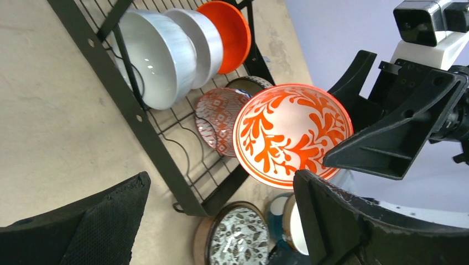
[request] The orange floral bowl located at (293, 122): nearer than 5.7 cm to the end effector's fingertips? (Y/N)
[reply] N.
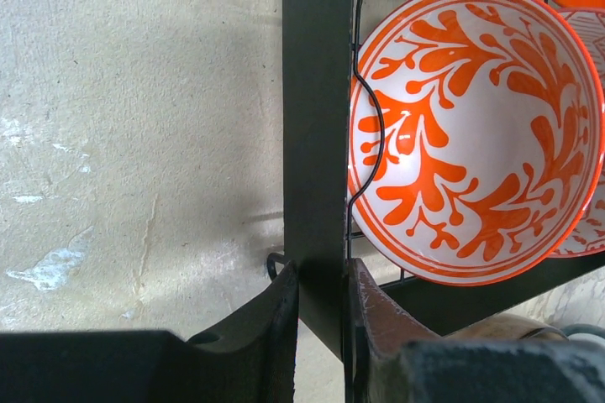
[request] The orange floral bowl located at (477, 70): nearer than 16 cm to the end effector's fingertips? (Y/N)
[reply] Y.
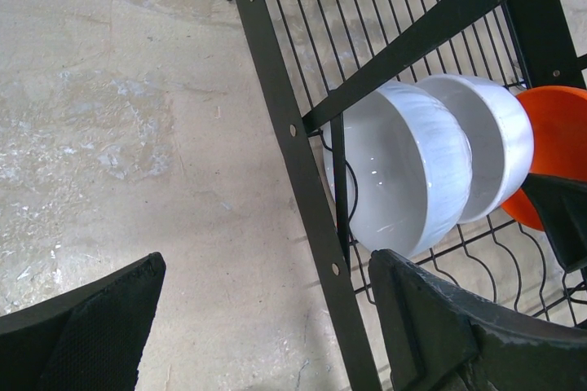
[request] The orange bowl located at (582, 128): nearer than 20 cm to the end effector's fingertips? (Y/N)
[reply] N.
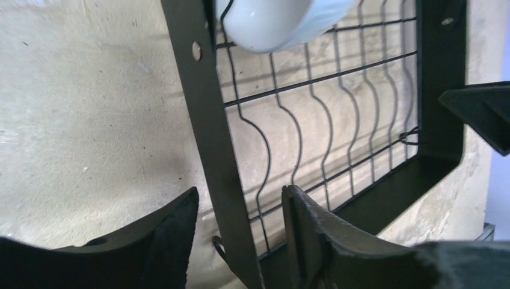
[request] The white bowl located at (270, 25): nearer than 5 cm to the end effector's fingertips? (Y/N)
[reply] N.
